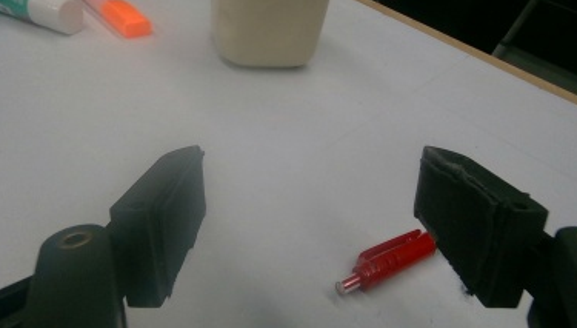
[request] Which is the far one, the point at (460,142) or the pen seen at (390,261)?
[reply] the point at (460,142)
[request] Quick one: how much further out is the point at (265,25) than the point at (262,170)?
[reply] 50 mm
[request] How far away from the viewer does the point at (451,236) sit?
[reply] 86 mm
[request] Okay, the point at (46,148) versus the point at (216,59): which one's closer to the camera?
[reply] the point at (46,148)
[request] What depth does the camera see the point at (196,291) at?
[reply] 134 mm
